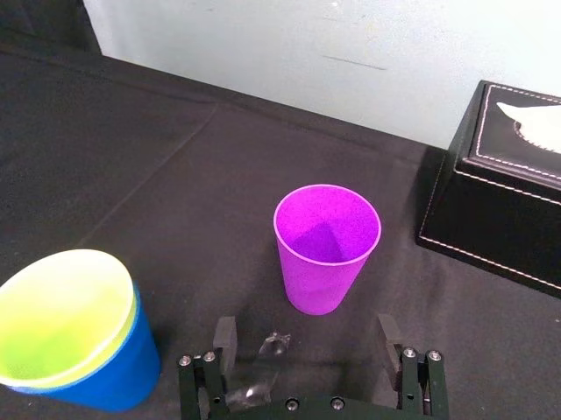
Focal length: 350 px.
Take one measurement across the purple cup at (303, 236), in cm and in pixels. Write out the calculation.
True size ~ 5.9 cm
Opposite edges: (273, 218), (359, 271)
Size in the image = sqrt((359 - 273)**2 + (271 - 218)**2) = 101 px
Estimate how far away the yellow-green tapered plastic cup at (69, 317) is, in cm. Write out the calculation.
True size ~ 6.2 cm
Opposite edges: (69, 251), (69, 383)
Size in the image = 383 - 251 = 132 px
Depth = focal length * true size / size in the image = 350 * 6.2 / 132 = 16.4 cm
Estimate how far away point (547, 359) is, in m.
0.236
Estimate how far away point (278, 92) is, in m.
0.735
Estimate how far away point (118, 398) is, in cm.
18.5
